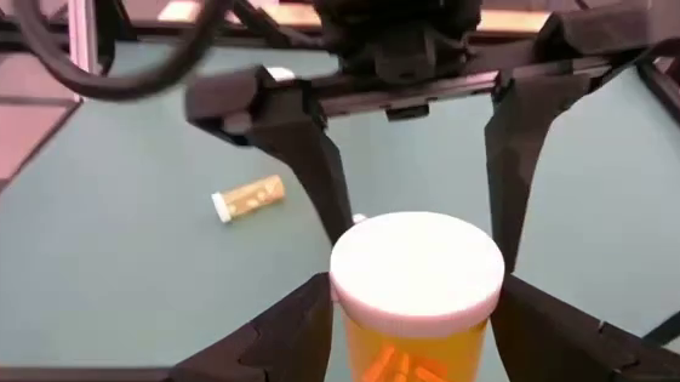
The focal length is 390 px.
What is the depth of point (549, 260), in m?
0.342
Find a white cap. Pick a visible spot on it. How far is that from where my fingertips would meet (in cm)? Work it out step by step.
Where the fingertips would meet: at (409, 287), depth ≈ 10.9 cm
White cap: at (416, 264), depth ≈ 9.9 cm
Forward = object depth - fingertip depth = 9.9 - 10.9 = -1.0 cm
Right of the fingertips ≈ 0.1 cm
Down from the fingertips ≈ -0.7 cm
Total distance = √(forward² + right² + down²) = √((-1.0)² + 0.1² + (-0.7)²) = 1.2 cm
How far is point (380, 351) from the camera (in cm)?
9.5
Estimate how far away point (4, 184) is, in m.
0.377
